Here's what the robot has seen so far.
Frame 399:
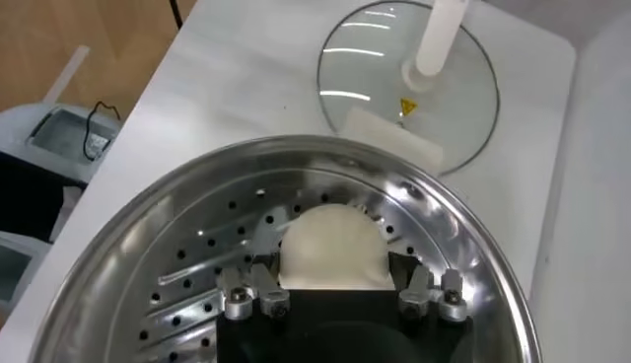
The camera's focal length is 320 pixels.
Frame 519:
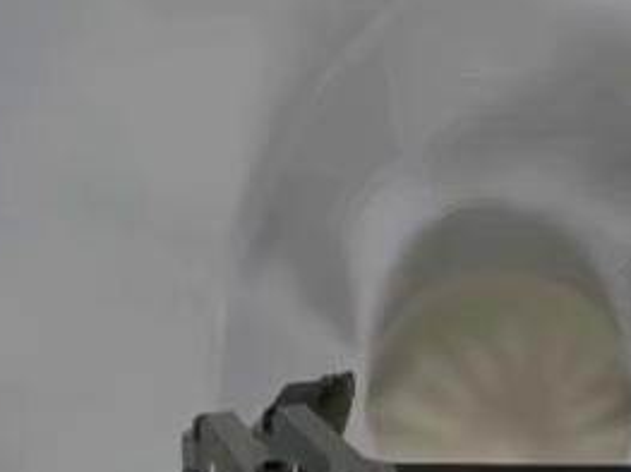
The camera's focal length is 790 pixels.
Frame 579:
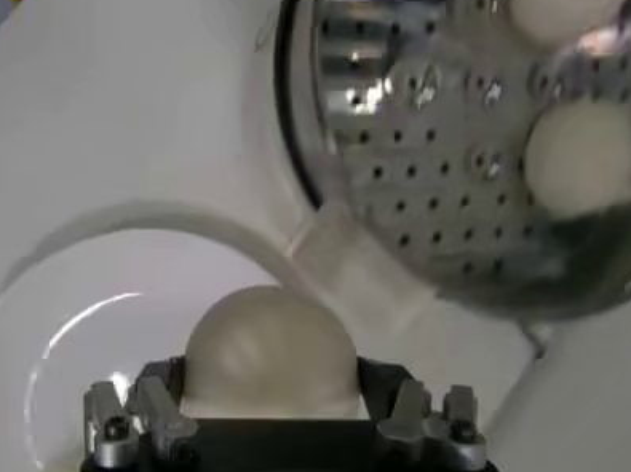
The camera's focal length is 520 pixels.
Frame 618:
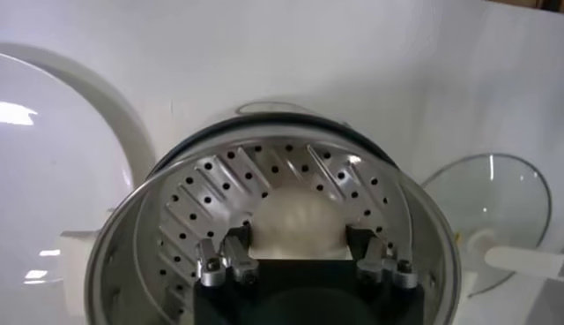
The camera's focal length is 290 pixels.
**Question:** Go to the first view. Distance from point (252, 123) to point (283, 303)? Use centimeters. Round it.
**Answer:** 34 cm

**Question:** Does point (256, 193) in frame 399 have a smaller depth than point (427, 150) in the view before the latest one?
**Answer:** Yes

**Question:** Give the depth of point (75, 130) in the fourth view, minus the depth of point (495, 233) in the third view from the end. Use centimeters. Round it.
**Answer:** 13 cm

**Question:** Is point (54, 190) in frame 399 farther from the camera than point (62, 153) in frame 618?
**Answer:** Yes

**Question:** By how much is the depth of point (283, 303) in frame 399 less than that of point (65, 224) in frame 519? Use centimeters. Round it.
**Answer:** 13 cm

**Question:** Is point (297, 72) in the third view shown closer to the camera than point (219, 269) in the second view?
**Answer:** No

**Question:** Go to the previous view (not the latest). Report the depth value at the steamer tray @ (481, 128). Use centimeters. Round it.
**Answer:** 38 cm

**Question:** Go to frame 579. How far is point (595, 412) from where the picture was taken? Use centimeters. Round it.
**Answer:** 50 cm

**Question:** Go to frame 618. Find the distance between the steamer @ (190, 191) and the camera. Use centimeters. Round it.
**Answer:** 27 cm

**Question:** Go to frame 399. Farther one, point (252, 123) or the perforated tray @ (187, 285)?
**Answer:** Point (252, 123)

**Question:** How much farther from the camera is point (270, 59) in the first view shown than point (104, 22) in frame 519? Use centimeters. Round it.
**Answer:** 21 cm

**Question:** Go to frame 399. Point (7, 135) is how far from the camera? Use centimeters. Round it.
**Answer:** 89 cm

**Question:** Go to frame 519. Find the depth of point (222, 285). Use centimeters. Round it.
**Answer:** 26 cm

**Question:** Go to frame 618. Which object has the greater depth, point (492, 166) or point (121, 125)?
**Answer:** Point (492, 166)

